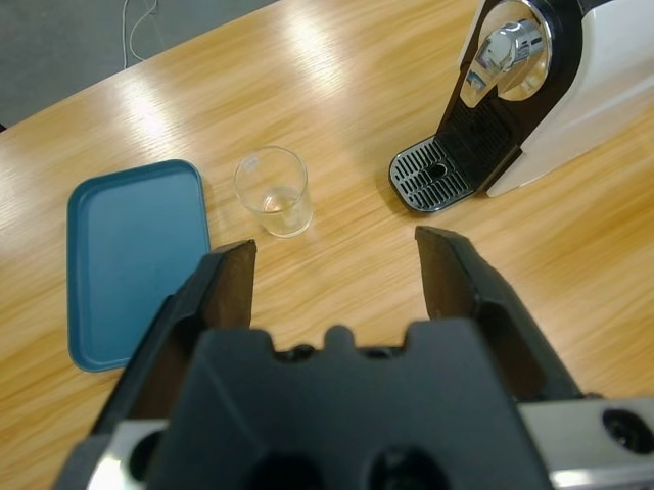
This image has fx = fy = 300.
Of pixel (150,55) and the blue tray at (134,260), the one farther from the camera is pixel (150,55).
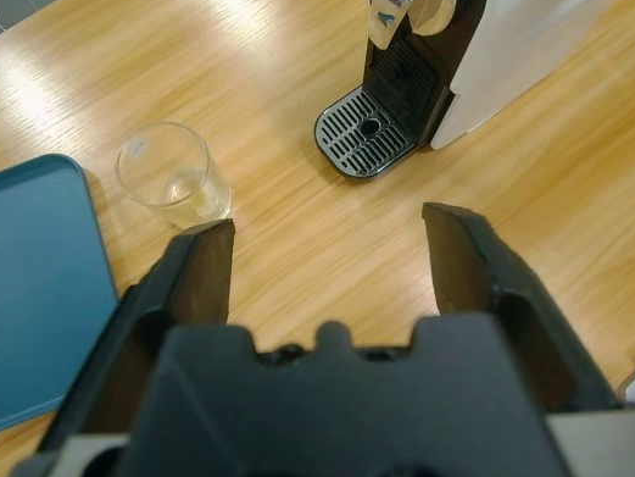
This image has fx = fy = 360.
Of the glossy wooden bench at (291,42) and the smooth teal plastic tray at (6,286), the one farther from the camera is the glossy wooden bench.
